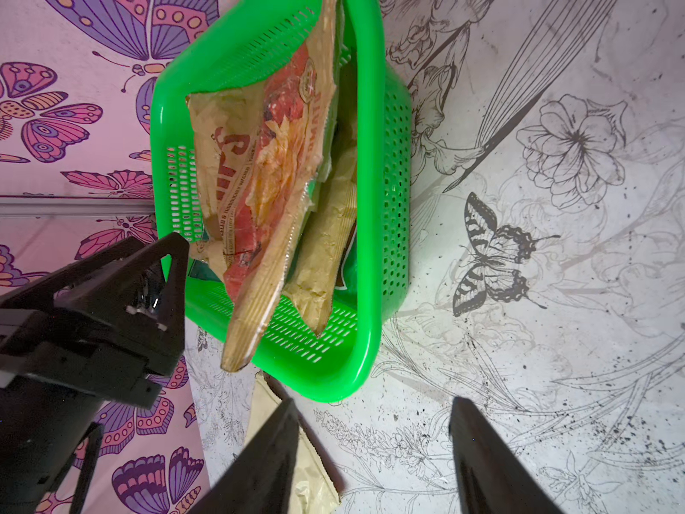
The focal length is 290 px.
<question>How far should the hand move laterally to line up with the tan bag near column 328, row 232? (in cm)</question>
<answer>4.1 cm left, more or less.</answer>
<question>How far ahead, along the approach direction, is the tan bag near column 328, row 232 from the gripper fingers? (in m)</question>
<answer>The tan bag near column 328, row 232 is 0.157 m ahead.</answer>
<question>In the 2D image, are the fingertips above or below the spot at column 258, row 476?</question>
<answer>In the 2D image, the fingertips are above the spot at column 258, row 476.</answer>
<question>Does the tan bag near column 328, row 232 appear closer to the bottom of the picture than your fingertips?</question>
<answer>No.</answer>
